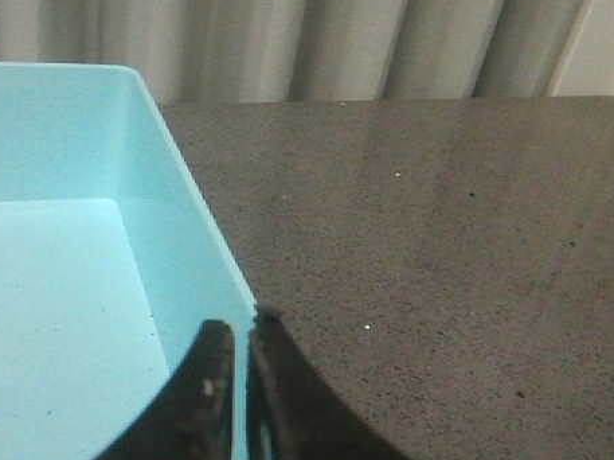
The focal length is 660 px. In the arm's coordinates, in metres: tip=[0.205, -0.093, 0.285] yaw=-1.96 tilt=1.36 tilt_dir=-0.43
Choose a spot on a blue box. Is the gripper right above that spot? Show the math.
Blue box: pixel (187, 183)
Where the gripper would land: below the picture
Gap right in the picture ≈ -0.009 m
Gap up in the picture ≈ 0.188 m
Picture right, in the arm's axes = (cos(yaw), sin(yaw)) = (cos(-1.96), sin(-1.96)) = (-0.379, -0.925)
Picture up, in the arm's axes = (-sin(yaw), cos(yaw)) = (0.925, -0.379)
Move = gap right × picture right + gap up × picture up = -0.009 × (-0.379, -0.925) + 0.188 × (0.925, -0.379) = (0.177, -0.063) m
New position = tip + move = (0.205, -0.093) + (0.177, -0.063) = (0.382, -0.156) m
Length of the move = √(0.177² + (-0.063)²) = 0.188 m
Lined up (within 0.02 m)? 0.188 ≥ 0.02, so no
